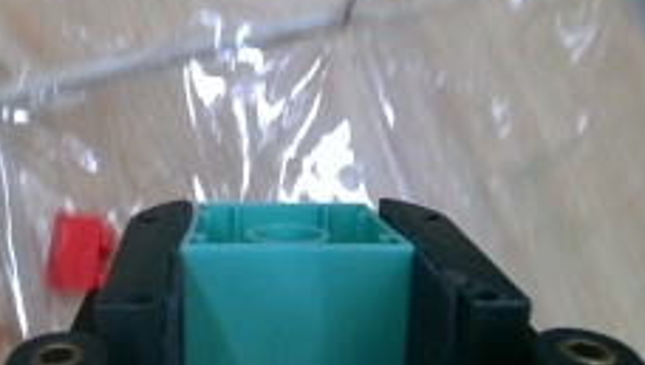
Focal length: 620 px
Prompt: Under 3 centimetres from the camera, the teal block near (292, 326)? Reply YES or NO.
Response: NO.

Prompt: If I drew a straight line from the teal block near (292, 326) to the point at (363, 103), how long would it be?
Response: 24.9 centimetres.

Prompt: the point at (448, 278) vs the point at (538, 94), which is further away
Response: The point at (538, 94).

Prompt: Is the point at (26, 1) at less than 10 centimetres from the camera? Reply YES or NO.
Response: NO.

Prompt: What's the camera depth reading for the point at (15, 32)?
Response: 28.4 centimetres.

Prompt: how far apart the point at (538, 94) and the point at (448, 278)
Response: 30.2 centimetres.

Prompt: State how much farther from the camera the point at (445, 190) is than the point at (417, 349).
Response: 23.9 centimetres.

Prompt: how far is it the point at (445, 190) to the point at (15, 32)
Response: 22.6 centimetres.

